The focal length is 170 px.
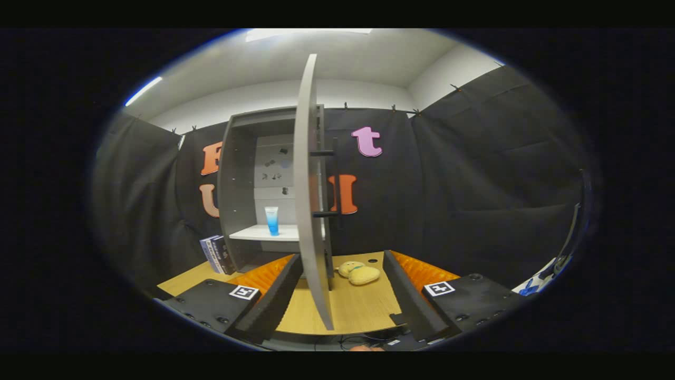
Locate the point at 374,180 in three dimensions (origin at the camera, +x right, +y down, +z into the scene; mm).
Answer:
(221, -125, 1143)

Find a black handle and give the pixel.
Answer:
(337,180)

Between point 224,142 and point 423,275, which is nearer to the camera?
point 423,275

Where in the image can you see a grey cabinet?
(240, 184)

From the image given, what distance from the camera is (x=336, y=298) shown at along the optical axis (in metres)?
0.546

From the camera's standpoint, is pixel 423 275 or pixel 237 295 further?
pixel 423 275

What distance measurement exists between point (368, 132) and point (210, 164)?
1178mm

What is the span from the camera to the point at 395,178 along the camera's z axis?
115.5cm

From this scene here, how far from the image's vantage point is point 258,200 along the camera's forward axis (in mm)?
872

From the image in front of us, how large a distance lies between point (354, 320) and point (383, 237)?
0.791 m

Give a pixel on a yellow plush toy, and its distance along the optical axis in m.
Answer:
(359, 273), 0.674 m

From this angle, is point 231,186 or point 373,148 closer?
point 231,186

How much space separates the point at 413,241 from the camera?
117.8 centimetres

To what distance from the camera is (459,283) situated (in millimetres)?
71

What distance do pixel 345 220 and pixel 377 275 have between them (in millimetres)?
529

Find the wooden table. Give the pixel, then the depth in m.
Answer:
(364, 311), 0.462 m

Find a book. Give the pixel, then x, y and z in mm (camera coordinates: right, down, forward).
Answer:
[220, 255], at (-563, 311, 615)

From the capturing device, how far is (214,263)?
2.015 feet

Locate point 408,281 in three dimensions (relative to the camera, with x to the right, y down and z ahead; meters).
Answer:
(0.046, 0.066, 0.098)

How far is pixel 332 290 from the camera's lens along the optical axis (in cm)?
60.6

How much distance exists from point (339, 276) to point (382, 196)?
2.185 feet

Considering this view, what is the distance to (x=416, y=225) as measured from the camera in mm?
1176
